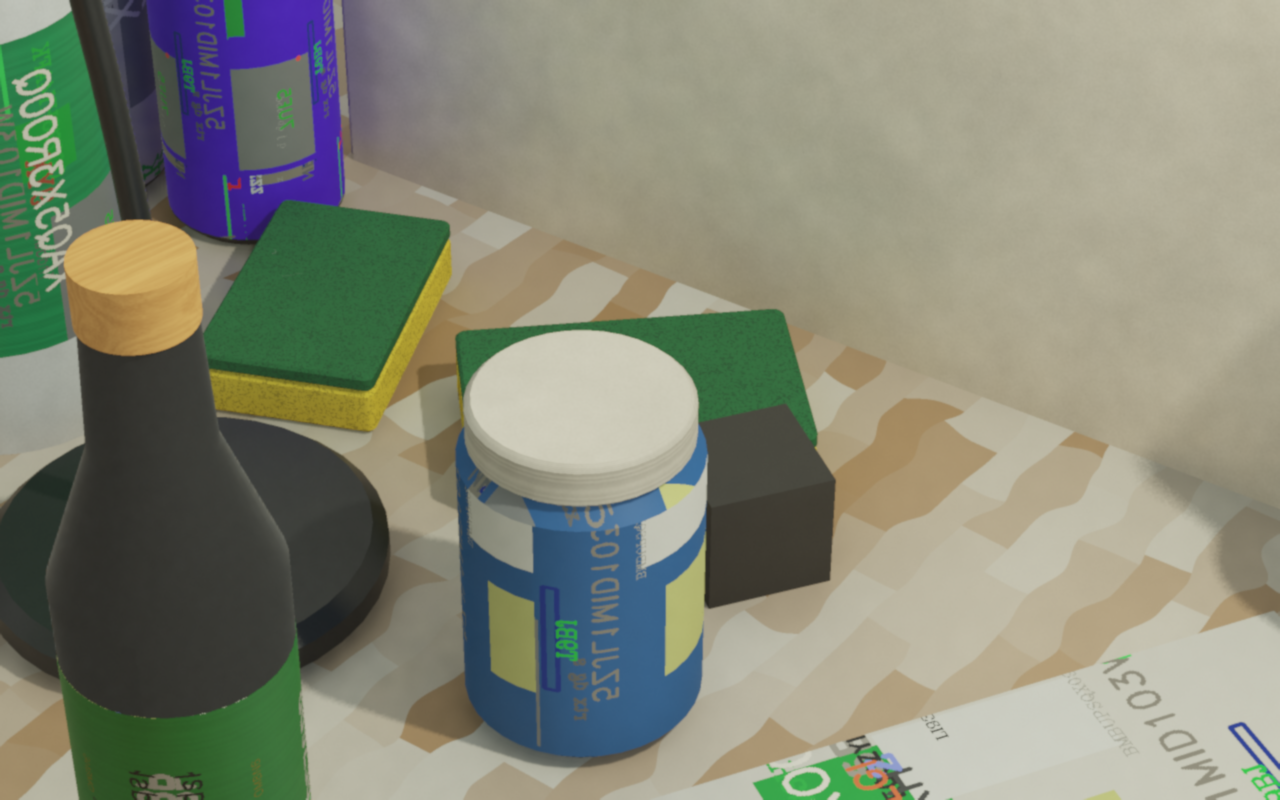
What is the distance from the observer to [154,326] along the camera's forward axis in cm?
66.7

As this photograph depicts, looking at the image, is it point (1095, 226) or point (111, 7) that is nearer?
point (1095, 226)

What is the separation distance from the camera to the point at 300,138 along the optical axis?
106.2cm

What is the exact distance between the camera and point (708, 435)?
0.929 meters

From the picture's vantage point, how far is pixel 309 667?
0.903m

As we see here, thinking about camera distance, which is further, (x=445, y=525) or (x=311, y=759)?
(x=445, y=525)

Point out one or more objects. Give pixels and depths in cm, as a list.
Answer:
- block (764, 507): 90.8 cm
- bottle (166, 553): 69.8 cm

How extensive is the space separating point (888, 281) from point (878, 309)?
0.044ft

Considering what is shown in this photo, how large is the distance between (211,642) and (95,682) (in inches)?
1.30

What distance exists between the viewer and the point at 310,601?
0.900m

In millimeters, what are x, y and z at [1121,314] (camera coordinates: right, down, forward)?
(157, -28, 961)

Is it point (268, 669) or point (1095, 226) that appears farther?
point (1095, 226)

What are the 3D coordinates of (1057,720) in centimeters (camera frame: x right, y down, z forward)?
(12.6, 9.6, 88.5)

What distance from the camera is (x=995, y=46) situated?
0.934m

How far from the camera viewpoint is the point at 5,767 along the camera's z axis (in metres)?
0.868

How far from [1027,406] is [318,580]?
25.6 cm

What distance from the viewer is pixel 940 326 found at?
3.306 feet

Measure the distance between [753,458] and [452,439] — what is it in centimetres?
12.3
